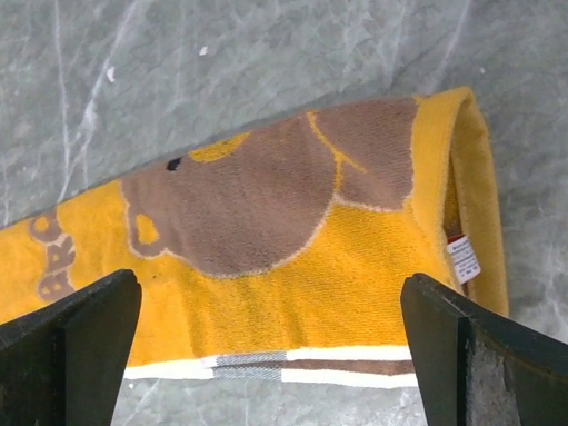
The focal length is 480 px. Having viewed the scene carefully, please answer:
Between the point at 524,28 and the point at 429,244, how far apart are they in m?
0.09

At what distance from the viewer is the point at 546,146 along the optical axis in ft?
0.62

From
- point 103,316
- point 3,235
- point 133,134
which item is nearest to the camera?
point 103,316

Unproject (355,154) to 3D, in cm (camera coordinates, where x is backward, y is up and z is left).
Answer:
(-20.8, 2.5, -3.1)

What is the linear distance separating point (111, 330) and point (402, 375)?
140 millimetres

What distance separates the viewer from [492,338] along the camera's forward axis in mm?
87

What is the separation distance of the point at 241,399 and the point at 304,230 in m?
0.11

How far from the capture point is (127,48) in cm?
30.2

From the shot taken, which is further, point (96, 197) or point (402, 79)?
point (96, 197)

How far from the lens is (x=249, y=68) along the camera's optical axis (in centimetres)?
25.7

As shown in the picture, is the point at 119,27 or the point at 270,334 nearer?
the point at 270,334

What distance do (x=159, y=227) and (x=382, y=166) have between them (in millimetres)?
144

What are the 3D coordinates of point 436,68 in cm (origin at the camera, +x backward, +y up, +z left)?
(-20.8, 6.2, -6.6)

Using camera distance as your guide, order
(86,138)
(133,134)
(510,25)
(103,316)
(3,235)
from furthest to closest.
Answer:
(3,235) → (86,138) → (133,134) → (510,25) → (103,316)

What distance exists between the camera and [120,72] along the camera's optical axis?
0.31 m

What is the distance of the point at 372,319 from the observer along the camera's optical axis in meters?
0.22

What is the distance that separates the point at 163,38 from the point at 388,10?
0.14 m

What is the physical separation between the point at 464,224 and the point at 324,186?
0.06m

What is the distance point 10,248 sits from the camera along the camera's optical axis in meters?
0.36

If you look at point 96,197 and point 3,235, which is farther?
point 3,235

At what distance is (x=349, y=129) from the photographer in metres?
0.21

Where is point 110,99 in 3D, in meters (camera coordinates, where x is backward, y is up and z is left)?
(-0.313, 0.073, 0.112)

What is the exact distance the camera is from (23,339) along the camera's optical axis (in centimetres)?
8.9
